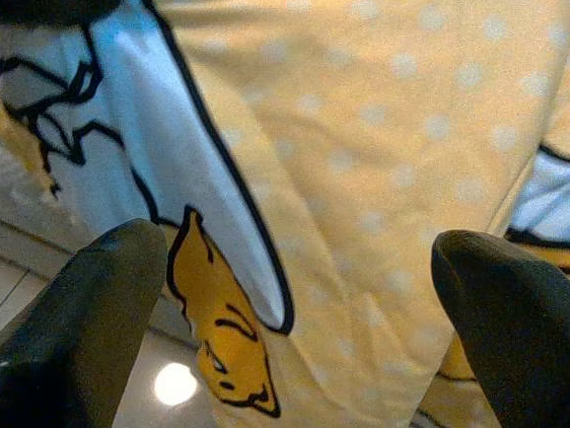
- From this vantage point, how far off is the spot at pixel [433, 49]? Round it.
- Approx. 7 in
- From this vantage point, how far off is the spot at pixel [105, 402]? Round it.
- Approx. 3 in
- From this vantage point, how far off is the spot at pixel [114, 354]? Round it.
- Approx. 3 in
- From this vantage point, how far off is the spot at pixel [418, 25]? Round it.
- Approx. 7 in
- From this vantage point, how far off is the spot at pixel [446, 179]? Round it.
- Approx. 7 in
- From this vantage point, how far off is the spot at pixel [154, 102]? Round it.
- Approx. 8 in
